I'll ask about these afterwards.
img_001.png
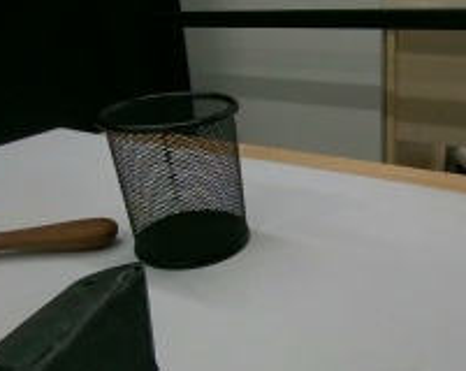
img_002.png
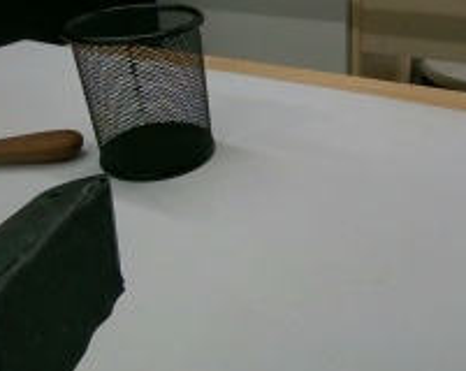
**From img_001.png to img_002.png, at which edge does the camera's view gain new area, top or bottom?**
bottom

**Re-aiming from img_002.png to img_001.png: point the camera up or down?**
up

